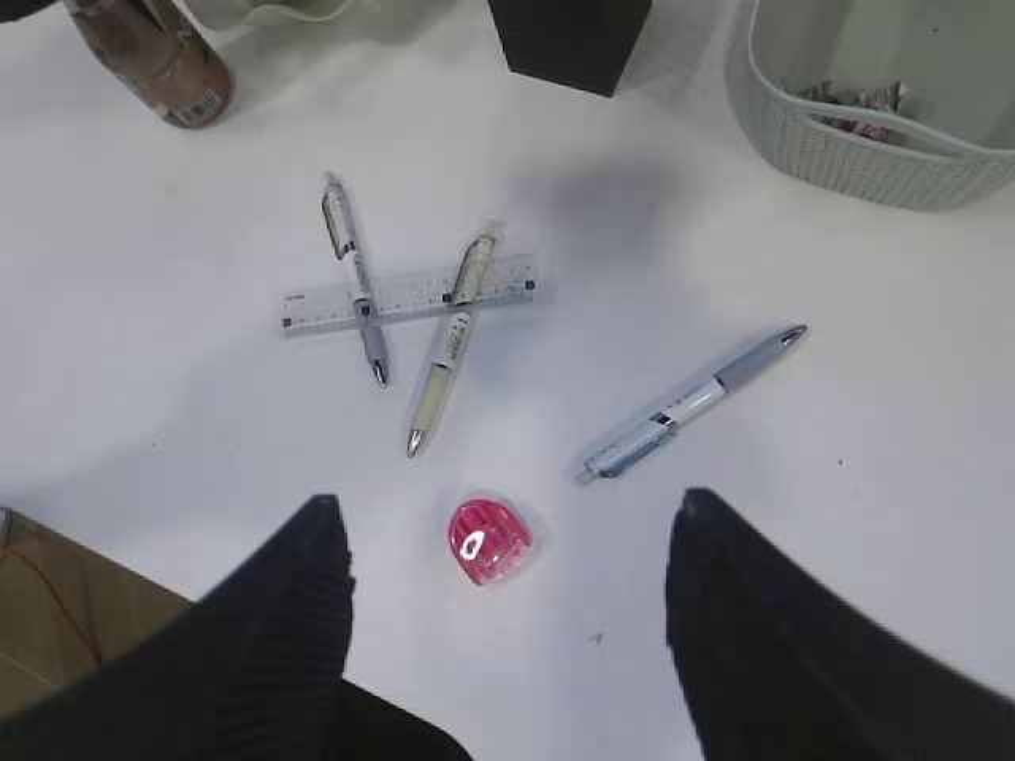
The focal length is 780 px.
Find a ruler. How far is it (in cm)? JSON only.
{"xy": [409, 295], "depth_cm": 46.6}
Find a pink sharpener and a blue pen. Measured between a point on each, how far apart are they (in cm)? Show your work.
Pink sharpener: at (489, 544), depth ≈ 40.4 cm
Blue pen: at (690, 405), depth ≈ 41.1 cm
Gap across the image ≈ 12.8 cm
Depth gap = 41.1 - 40.4 = 0.7 cm
Distance = √(gap across the image² + depth gap²) = √(12.8² + 0.7²) = 12.8 cm
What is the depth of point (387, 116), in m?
0.513
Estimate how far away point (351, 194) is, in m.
0.502
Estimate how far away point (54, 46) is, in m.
0.590
